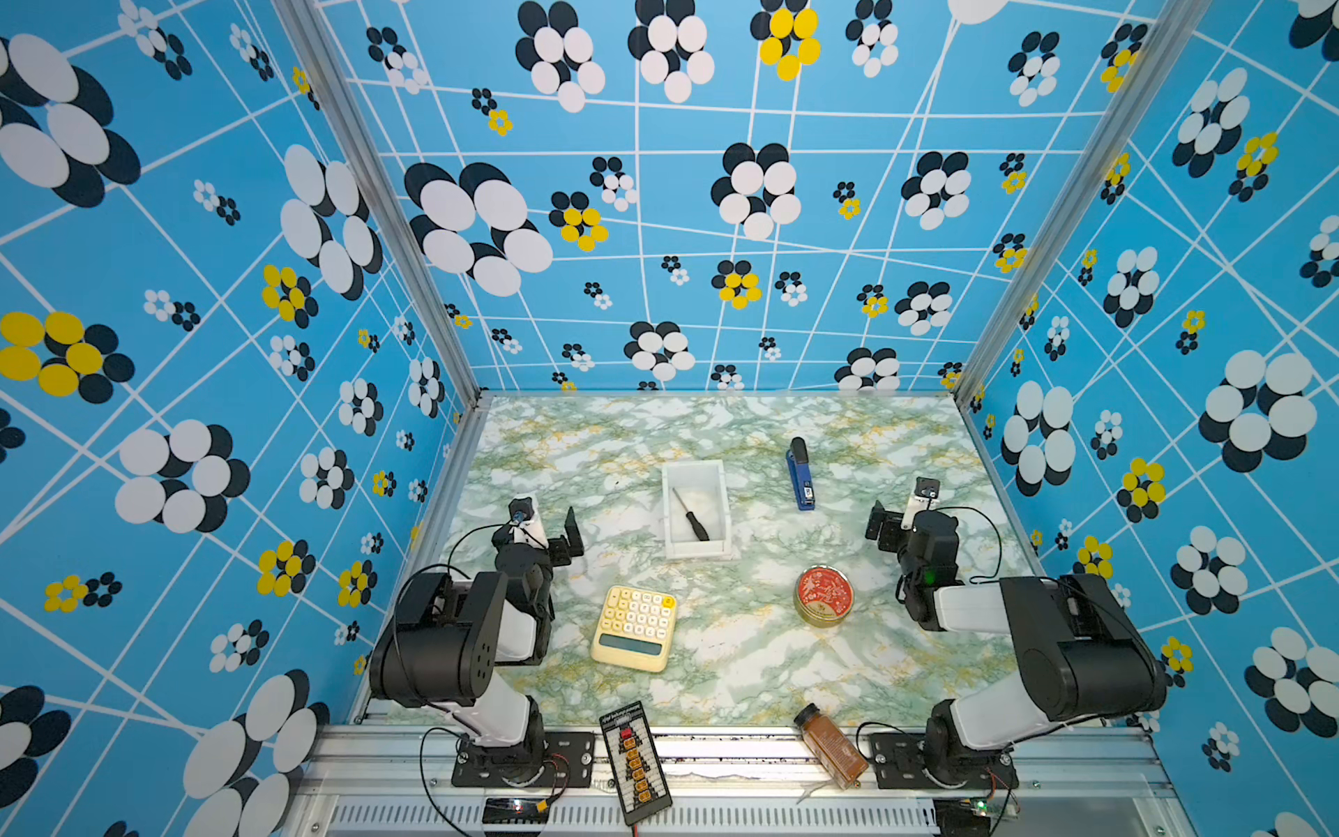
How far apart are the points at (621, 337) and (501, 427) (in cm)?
33.9
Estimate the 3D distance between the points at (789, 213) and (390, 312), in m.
0.759
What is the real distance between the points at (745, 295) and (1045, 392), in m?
0.612
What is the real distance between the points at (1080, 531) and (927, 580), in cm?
38.0
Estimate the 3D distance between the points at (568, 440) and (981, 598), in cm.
83.5
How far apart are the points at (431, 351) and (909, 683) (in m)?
1.113
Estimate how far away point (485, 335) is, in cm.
114.0
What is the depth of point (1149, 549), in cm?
77.3
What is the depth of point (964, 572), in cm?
93.7
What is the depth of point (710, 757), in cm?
76.7
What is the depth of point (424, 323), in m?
1.065
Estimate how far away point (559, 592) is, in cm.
92.1
